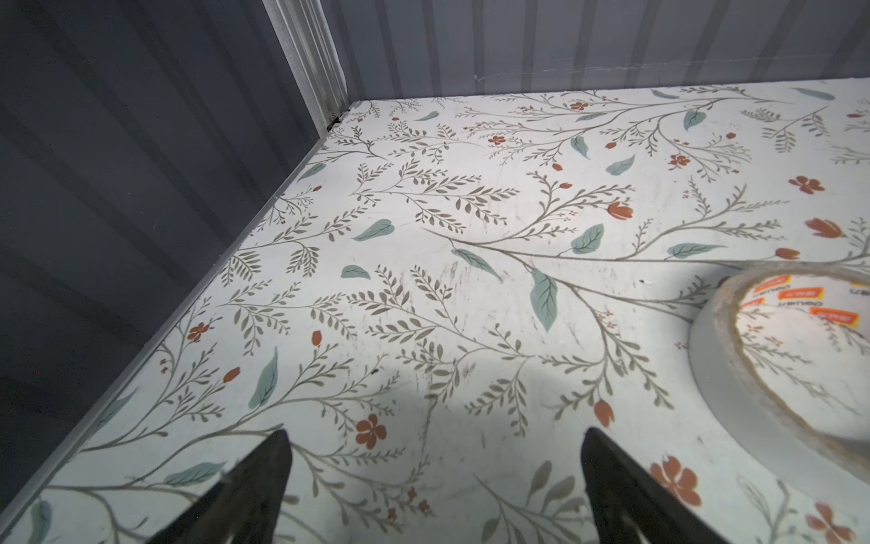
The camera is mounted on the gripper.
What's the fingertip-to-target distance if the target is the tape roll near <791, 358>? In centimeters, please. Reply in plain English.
The separation between the fingertips and the tape roll near <791, 358> measures 16.9 centimetres.
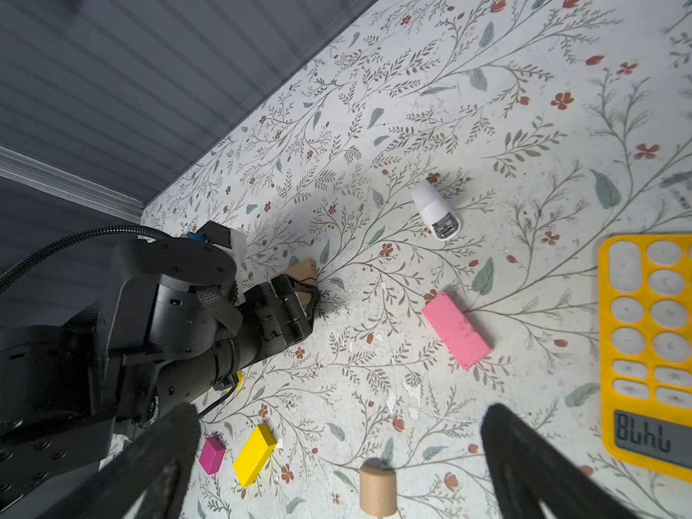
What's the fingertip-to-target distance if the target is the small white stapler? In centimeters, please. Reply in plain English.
The separation between the fingertips and the small white stapler measures 20.8 centimetres.
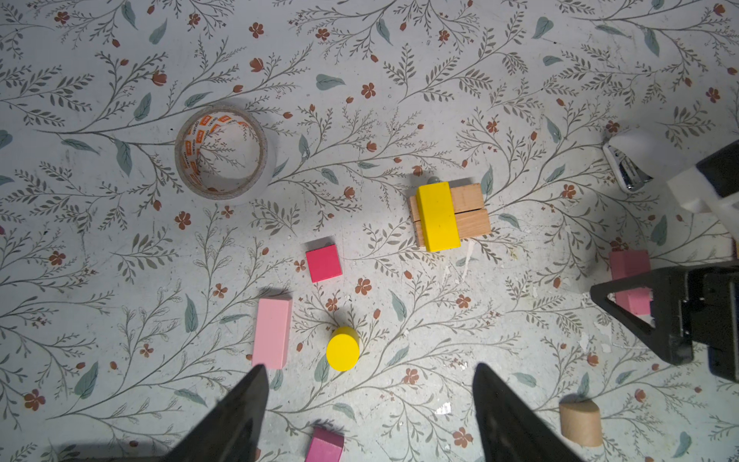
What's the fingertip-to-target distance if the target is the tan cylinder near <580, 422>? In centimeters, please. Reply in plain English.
The separation between the fingertips and the tan cylinder near <580, 422> measures 28.0 centimetres.
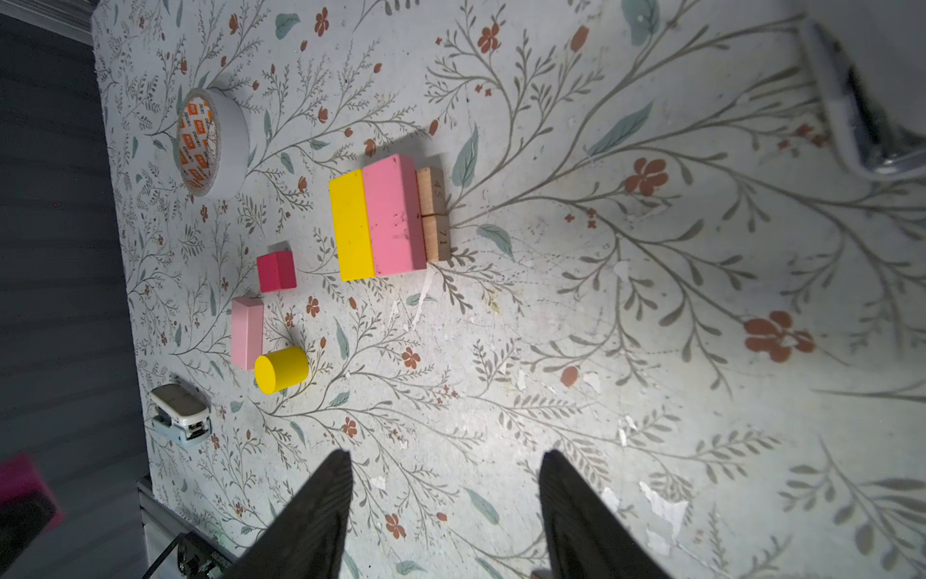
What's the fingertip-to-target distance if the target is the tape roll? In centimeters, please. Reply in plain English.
The separation between the fingertips and the tape roll measures 39.6 centimetres.
